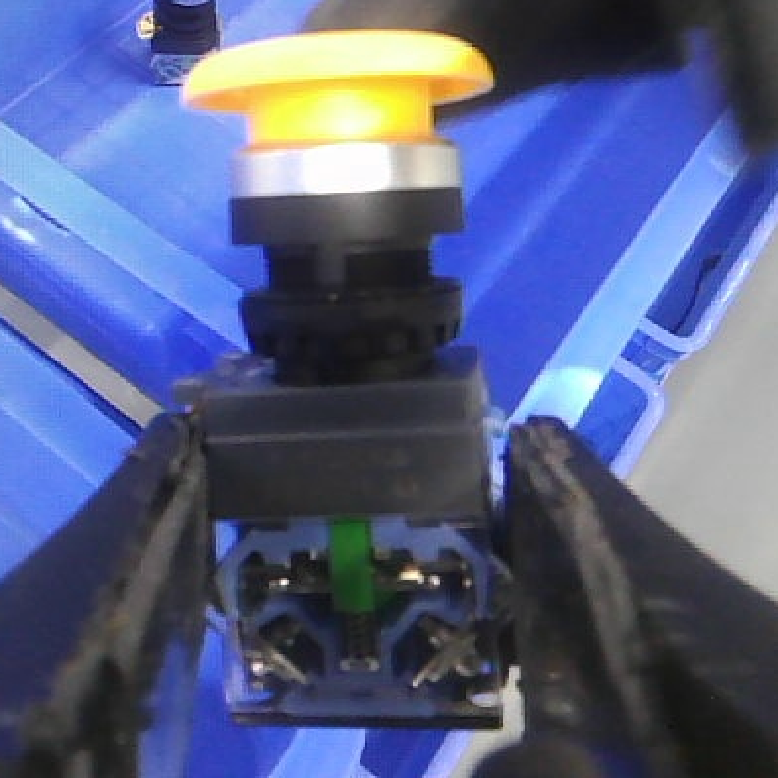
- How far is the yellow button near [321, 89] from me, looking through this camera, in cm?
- 11 cm
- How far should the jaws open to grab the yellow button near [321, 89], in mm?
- 12 mm
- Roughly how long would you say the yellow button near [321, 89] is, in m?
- 0.04 m
